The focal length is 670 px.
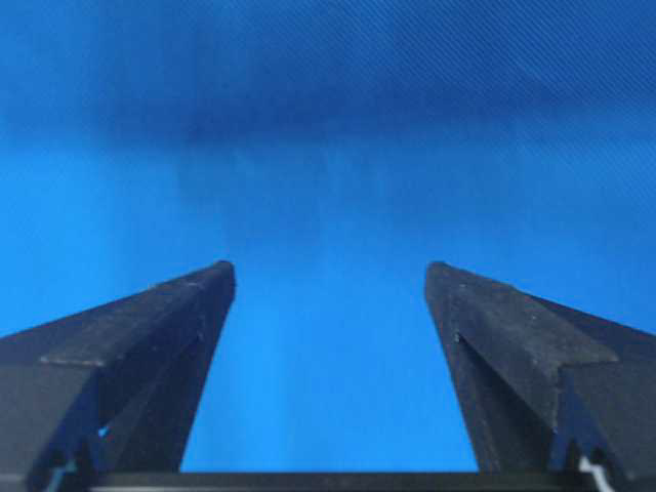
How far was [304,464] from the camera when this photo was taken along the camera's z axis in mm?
226
